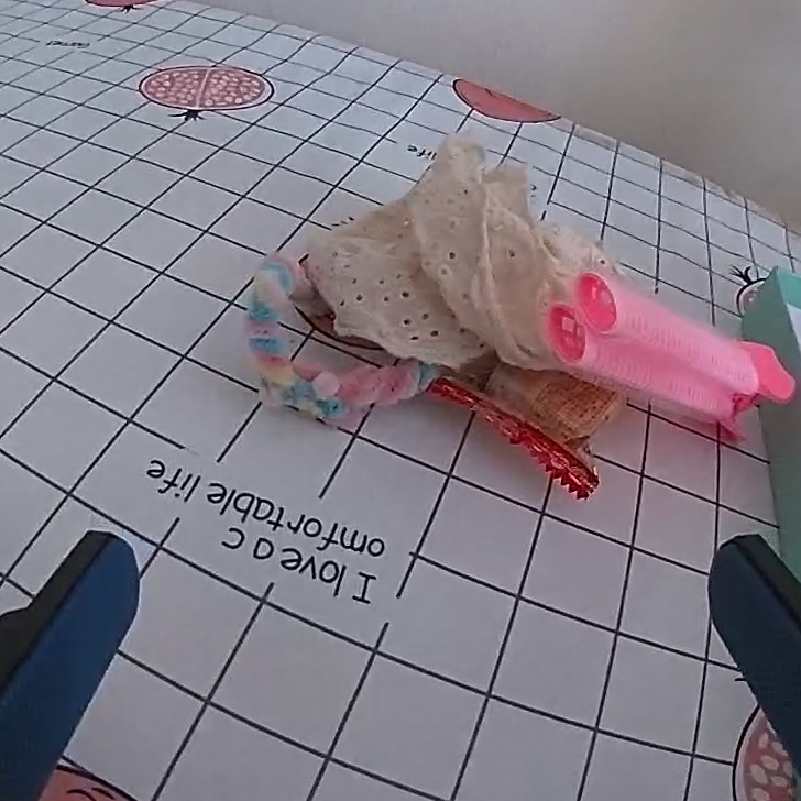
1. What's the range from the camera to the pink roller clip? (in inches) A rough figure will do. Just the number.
6
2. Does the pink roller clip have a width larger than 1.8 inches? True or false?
false
